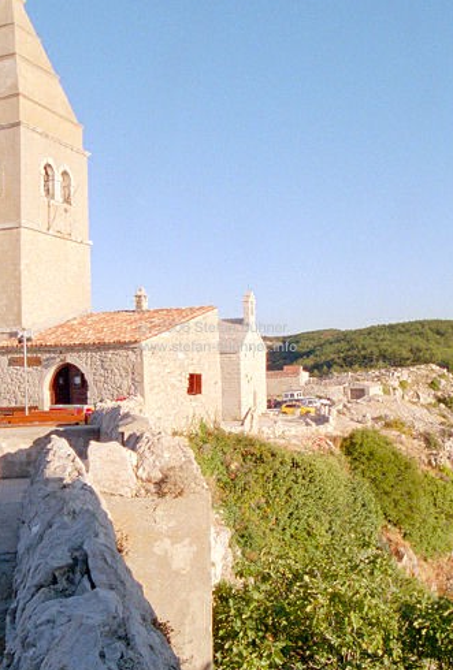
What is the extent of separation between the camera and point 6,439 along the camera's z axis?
29.6 feet

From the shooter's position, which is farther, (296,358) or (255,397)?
(296,358)

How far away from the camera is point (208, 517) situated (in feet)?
13.6

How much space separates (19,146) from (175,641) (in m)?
18.0

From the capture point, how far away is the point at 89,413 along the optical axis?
1219cm

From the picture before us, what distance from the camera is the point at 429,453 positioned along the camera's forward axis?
71.2 ft

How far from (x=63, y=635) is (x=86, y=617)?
0.09 m

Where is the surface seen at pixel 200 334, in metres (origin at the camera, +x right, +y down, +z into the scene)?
(-0.78, -0.01, 19.02)

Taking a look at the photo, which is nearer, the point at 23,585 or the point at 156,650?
the point at 156,650

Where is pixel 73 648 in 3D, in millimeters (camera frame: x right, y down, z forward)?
(-458, 938, 1881)

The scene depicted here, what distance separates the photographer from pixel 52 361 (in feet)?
57.5

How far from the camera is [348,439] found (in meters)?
19.1

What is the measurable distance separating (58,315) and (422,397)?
23.3 m

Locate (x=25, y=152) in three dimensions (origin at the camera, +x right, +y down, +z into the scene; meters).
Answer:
(-6.14, -5.56, 19.26)

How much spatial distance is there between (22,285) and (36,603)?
17377mm

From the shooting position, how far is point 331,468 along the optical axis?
54.9 ft

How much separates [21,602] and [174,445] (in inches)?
81.5

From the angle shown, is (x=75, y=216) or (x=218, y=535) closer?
(x=218, y=535)

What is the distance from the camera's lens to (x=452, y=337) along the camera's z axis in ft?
199

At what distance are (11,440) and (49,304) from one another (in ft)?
38.0

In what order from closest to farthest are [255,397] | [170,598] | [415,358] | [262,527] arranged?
1. [170,598]
2. [262,527]
3. [255,397]
4. [415,358]

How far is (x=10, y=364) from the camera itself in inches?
711

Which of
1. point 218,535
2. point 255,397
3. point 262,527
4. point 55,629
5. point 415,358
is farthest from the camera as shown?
point 415,358
